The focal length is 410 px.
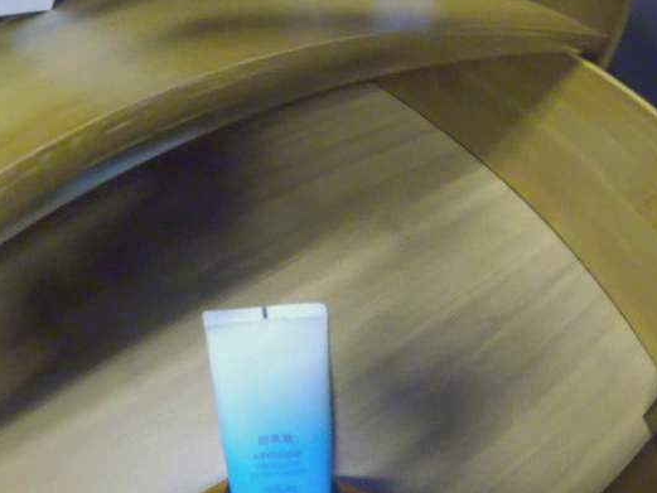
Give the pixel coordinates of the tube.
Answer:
(271,436)

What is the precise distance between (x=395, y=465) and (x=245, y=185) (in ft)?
0.523

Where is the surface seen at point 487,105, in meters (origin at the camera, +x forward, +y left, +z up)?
(0.191, -0.081, 0.088)

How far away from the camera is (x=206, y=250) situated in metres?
0.181

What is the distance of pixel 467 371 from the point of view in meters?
0.157

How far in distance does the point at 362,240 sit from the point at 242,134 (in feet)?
0.319

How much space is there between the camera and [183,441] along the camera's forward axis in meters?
0.136

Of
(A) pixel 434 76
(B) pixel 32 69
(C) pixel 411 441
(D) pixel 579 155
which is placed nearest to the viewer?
(B) pixel 32 69

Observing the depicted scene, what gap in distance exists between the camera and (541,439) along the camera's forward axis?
0.140m

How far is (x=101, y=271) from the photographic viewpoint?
0.173 metres

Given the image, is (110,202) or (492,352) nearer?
(492,352)

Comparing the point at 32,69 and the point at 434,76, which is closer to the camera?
the point at 32,69

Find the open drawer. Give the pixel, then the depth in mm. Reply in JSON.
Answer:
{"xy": [102, 424], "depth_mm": 137}

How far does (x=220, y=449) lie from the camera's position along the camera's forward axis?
5.31 inches

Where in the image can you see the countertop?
(77,83)

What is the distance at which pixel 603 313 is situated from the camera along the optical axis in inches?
6.88

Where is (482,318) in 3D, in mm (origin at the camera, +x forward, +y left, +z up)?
(171, -68, -33)

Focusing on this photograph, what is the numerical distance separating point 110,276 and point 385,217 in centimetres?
13.2

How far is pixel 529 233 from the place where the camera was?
0.197 meters

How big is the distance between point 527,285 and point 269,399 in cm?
13.7
